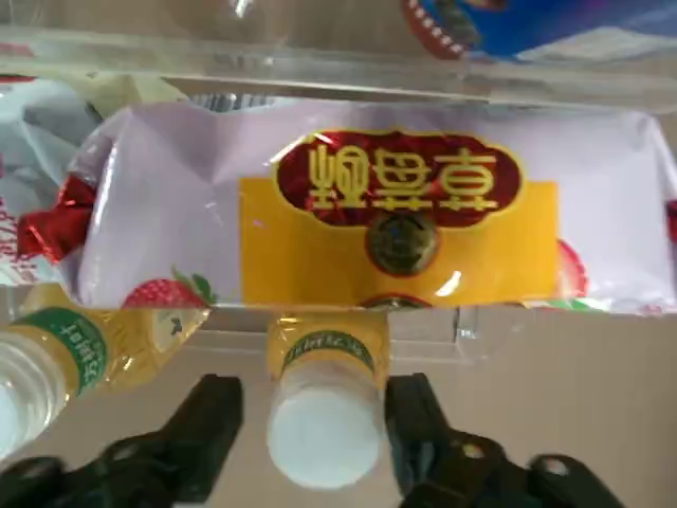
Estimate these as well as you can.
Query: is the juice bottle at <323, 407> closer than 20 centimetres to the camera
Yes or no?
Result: Yes.
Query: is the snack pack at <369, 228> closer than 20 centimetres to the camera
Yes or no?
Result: Yes.
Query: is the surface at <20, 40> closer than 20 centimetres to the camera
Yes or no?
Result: Yes.
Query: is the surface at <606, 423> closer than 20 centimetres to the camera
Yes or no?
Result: No.
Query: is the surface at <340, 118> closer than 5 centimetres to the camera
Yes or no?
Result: No.
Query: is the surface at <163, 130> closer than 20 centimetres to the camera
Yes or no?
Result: Yes.
